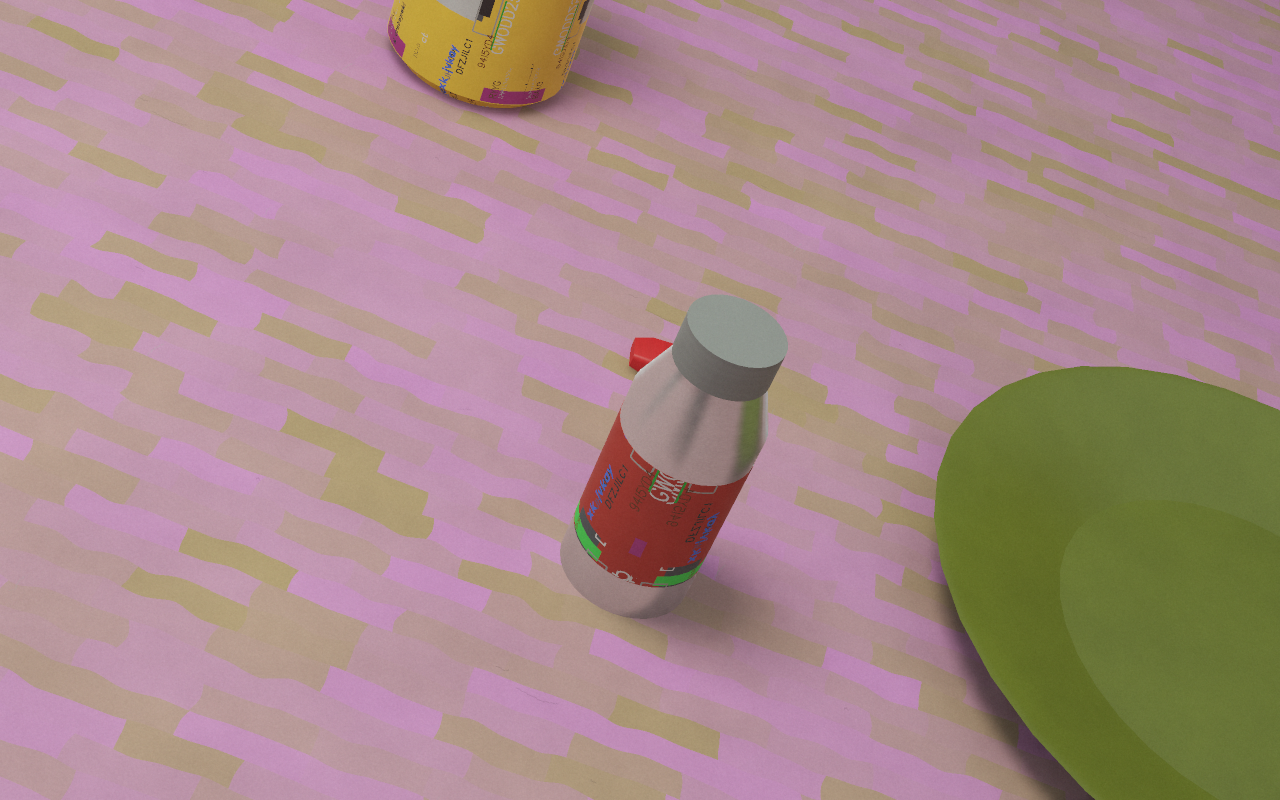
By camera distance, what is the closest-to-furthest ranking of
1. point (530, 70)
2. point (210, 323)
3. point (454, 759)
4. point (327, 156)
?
point (454, 759) → point (210, 323) → point (327, 156) → point (530, 70)

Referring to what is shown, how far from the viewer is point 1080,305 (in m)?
0.778

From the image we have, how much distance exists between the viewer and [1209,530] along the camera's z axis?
68.6 cm

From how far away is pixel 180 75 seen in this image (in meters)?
0.689

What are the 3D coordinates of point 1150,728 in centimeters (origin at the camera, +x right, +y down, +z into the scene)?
(16.5, 10.6, 59.8)

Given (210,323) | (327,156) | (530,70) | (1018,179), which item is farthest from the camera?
(1018,179)

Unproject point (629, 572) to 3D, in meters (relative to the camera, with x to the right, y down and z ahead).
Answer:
(-0.003, 0.051, 0.552)

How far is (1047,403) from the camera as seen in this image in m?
0.687

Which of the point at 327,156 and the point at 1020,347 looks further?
the point at 1020,347

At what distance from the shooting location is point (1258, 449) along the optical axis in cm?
71.7

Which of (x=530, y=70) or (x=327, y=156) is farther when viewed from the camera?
(x=530, y=70)

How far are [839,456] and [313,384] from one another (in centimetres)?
18.7

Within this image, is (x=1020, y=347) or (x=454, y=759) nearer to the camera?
(x=454, y=759)

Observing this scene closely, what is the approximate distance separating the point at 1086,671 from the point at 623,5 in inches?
15.08

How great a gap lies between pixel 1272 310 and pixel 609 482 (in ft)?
1.355

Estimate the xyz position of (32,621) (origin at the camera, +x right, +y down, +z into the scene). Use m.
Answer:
(-0.162, 0.059, 0.493)

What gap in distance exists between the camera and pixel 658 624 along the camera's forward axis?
1.859 feet

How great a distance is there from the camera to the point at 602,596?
0.561 meters

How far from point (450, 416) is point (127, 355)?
10.3 centimetres

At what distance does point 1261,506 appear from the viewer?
2.308ft

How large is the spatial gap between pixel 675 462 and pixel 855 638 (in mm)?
107

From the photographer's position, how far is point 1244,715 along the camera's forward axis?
618 mm

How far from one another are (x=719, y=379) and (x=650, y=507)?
4.8cm
